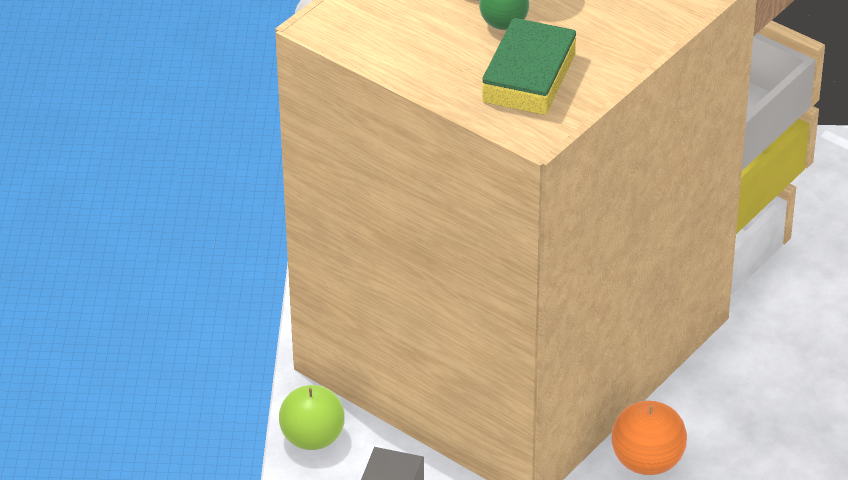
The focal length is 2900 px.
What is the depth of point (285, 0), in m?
4.327
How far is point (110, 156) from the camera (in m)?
4.067
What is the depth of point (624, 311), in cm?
267.8
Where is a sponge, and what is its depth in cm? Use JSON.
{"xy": [529, 66], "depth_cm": 247.5}
